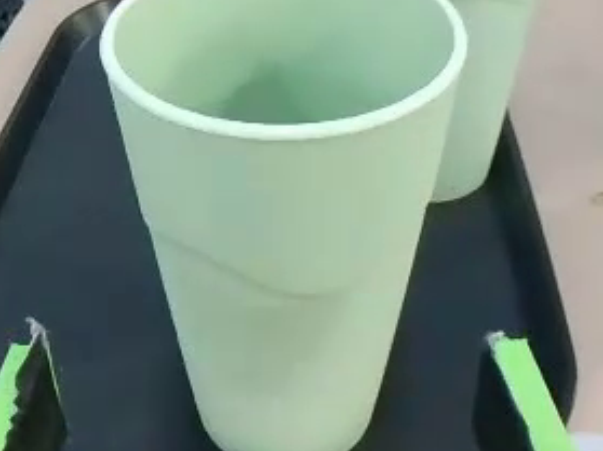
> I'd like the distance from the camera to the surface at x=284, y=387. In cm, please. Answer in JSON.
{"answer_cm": 22.6}
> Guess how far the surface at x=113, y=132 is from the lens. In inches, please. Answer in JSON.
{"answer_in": 16.0}
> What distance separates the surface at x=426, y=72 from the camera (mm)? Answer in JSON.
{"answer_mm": 200}
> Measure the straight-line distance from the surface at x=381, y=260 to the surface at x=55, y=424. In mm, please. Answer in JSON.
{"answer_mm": 90}
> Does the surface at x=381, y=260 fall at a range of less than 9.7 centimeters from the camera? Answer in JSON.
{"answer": false}
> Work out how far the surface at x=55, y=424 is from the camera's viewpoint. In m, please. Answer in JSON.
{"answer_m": 0.135}
